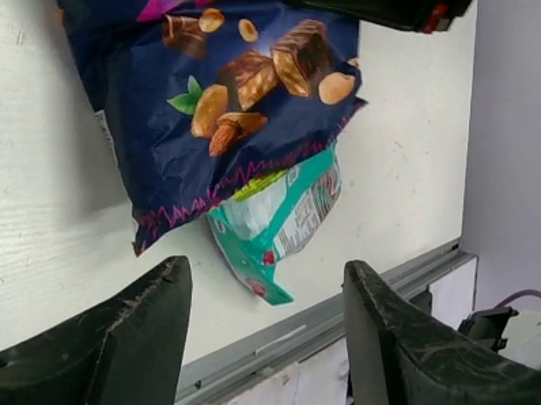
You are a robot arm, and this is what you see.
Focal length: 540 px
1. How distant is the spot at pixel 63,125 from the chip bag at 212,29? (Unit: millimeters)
Approximately 91 millimeters.
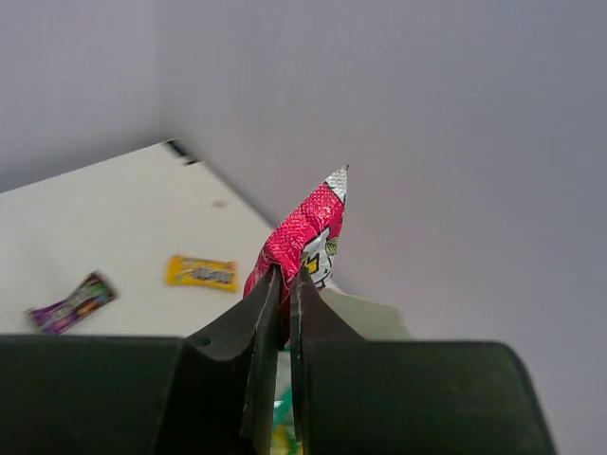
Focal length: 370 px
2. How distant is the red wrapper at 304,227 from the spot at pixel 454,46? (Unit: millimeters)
Approximately 402 millimeters.
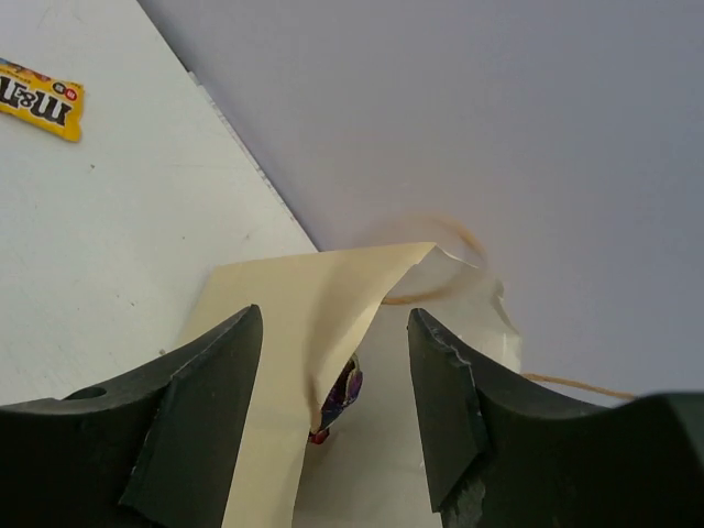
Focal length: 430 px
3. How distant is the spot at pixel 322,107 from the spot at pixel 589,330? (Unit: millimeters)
Approximately 340 millimeters.
